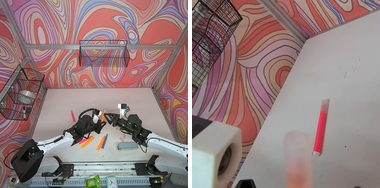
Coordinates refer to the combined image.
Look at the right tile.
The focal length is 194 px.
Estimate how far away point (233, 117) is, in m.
0.712
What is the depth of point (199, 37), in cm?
63.6
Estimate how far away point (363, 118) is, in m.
0.380
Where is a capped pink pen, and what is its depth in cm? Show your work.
Position in the image: (320, 127)
Edge pixels: (317, 154), (326, 99)
Size in the image = sqrt((326 - 317)**2 + (154 - 99)**2) = 56 px
Actual size ~ 13.2 cm
Distance = focal length * actual size / size in the image = 194 * 13.2 / 56 = 45.7 cm
